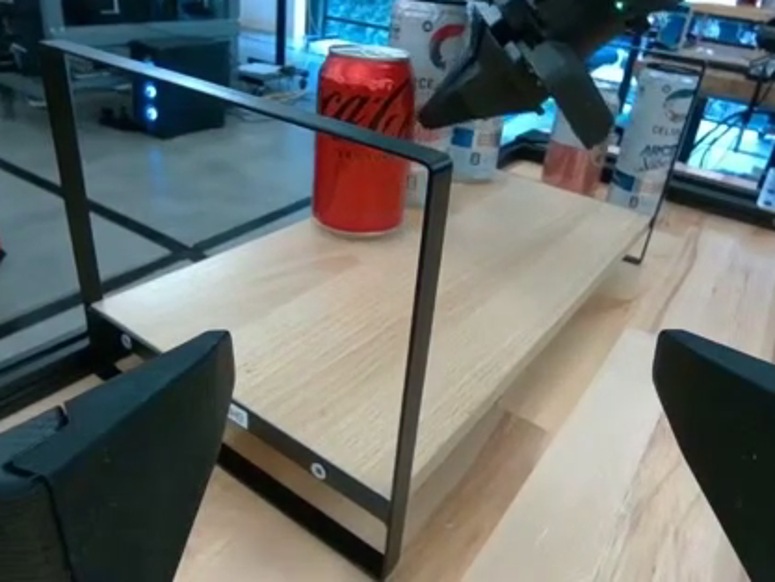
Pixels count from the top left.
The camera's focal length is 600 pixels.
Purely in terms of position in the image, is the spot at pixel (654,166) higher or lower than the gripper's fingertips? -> Higher
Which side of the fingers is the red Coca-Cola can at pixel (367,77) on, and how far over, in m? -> Left 0.025 m
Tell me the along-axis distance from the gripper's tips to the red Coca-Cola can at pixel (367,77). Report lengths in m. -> 0.292 m
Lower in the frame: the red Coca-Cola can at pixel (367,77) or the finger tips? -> The finger tips
